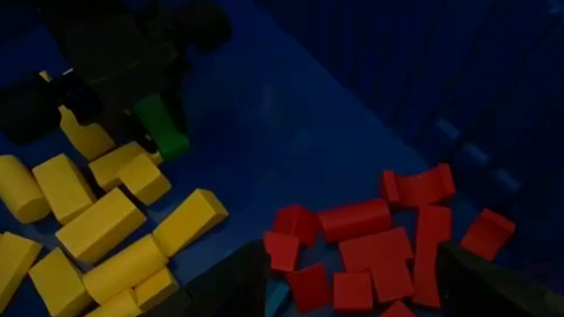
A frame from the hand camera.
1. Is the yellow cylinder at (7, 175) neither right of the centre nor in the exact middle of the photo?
Yes
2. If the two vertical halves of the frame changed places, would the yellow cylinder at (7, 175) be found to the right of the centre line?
Yes
